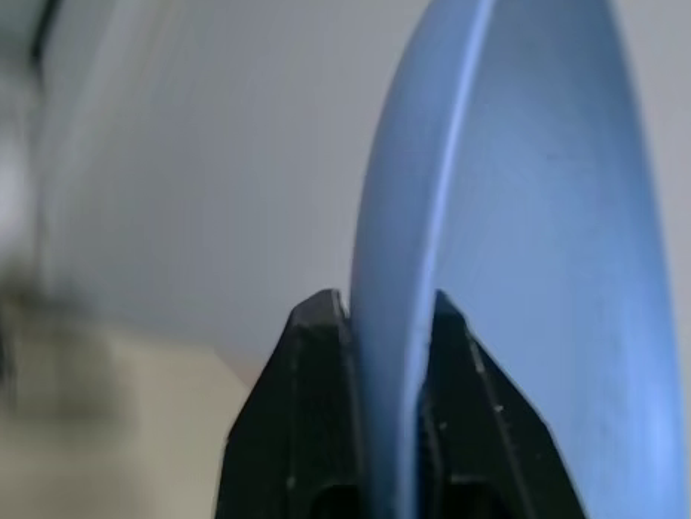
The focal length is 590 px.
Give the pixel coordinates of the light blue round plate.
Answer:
(534, 287)

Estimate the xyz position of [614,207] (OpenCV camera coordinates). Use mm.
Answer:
(89, -17, 202)

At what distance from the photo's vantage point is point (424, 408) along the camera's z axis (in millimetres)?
64

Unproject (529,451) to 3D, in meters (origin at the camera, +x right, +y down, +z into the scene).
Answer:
(0.019, 0.020, 0.063)

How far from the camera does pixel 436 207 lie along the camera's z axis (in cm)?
6.8

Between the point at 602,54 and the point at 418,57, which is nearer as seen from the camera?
the point at 418,57

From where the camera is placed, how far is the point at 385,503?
6.4 cm

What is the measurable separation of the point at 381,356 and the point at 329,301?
0.017 meters

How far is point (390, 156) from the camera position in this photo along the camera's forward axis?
0.073 meters

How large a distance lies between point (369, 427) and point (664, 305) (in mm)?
187

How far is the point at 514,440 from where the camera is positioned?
2.48 inches

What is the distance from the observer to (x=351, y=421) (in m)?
0.061

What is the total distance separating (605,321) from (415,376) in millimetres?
155

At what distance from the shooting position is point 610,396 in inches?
7.68

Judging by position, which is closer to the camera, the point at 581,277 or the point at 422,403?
the point at 422,403

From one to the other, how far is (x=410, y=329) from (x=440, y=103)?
0.027 m

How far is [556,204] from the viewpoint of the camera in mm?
180
